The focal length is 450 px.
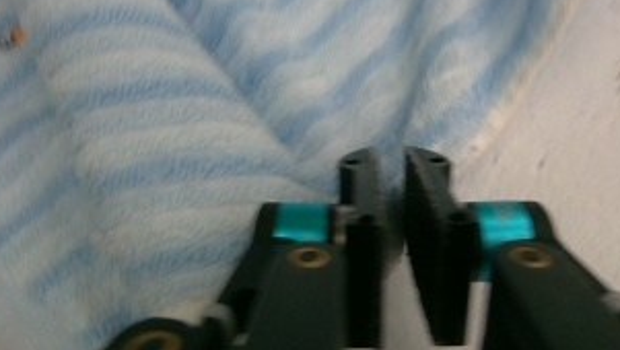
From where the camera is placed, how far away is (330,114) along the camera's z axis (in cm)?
12.6

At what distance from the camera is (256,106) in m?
0.121

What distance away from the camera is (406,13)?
141 millimetres

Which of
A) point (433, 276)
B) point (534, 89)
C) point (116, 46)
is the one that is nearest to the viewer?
point (433, 276)

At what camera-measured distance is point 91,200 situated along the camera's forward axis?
99 mm

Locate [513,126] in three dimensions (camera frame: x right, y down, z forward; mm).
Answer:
(59, -14, 125)

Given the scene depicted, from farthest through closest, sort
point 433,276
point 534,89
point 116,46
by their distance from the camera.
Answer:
point 534,89, point 116,46, point 433,276

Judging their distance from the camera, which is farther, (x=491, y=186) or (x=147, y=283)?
(x=491, y=186)

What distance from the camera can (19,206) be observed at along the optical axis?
119 millimetres

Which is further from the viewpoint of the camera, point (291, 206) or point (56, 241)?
point (56, 241)

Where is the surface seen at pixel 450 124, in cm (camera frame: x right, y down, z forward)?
(3.3, -1.2, 10.3)

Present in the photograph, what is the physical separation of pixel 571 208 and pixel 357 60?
0.074 meters

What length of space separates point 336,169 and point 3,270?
0.084 metres

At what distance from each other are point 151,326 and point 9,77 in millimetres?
109

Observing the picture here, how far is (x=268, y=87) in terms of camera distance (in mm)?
124

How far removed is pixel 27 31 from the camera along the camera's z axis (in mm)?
136

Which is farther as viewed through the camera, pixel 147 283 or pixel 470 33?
pixel 470 33

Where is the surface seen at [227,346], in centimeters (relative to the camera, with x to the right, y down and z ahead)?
(-1.1, 2.4, 6.4)

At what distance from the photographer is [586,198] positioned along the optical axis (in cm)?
11.8

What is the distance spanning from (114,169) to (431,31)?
90 millimetres

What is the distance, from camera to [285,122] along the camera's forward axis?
11.6cm

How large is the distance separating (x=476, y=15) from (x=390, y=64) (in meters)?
0.028
